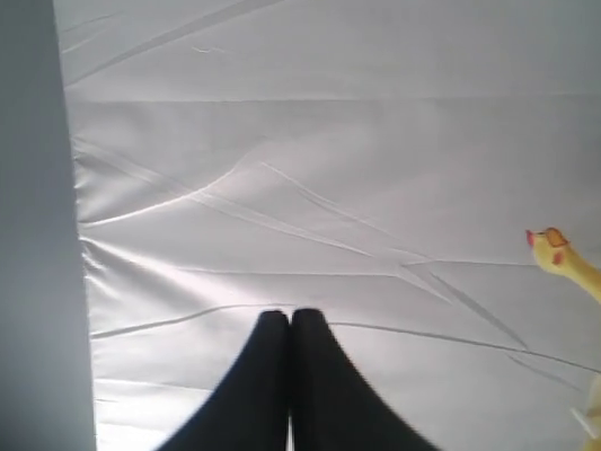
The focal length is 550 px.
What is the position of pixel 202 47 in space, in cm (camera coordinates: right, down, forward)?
(-14.7, -26.5, 81.8)

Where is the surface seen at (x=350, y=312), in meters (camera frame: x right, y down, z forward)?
(0.082, 0.144, 0.929)

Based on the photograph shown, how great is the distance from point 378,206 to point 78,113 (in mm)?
513

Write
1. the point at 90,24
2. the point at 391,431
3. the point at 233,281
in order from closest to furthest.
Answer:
the point at 391,431 → the point at 90,24 → the point at 233,281

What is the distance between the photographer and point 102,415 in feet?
3.774

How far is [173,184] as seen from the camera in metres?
0.911

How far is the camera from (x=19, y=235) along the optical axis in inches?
41.25

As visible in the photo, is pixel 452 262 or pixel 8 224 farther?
pixel 8 224

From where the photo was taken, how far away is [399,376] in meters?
0.958

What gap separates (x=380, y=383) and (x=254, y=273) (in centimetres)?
28.9

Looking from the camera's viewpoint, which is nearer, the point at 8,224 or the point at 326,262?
the point at 326,262

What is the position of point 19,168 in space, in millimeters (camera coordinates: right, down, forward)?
(-503, -102, 989)

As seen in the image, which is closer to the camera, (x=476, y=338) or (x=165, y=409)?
(x=476, y=338)

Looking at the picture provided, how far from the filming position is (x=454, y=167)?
803mm

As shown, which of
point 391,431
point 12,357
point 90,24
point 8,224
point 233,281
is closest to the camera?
point 391,431

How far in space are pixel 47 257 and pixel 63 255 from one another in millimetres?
38

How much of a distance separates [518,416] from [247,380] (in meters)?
0.977

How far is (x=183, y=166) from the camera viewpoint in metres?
0.895

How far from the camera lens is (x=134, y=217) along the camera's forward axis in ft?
3.122

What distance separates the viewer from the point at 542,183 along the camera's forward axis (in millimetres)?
787

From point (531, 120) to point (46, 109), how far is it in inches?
30.01

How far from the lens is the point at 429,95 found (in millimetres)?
773

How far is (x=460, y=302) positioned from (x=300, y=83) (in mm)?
420
